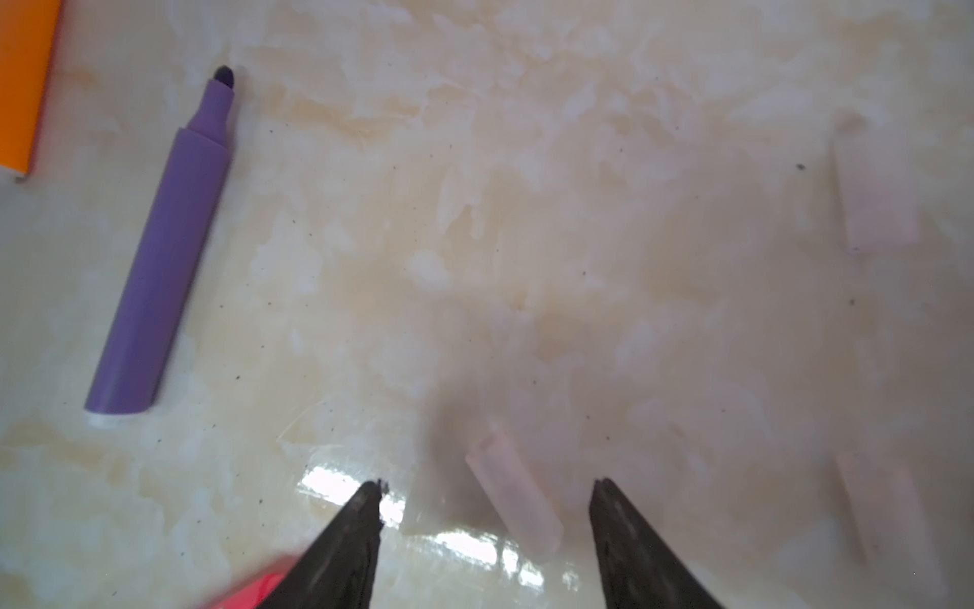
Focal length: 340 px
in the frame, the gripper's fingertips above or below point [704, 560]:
above
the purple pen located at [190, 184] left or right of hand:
left
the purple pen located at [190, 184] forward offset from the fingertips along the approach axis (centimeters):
6
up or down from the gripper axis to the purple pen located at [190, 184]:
up
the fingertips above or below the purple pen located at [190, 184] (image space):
below
